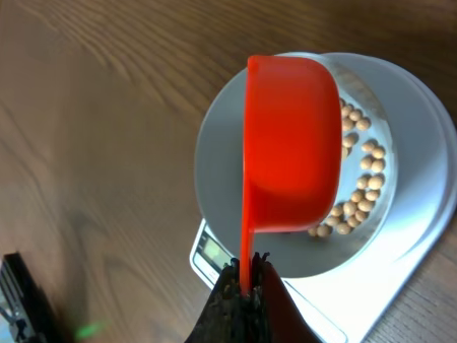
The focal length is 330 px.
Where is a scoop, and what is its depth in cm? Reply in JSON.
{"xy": [292, 116], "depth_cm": 9.4}
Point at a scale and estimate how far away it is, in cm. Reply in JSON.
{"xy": [344, 296], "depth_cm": 21.3}
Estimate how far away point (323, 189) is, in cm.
9.5
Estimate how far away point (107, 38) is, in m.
0.429
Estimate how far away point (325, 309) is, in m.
0.221
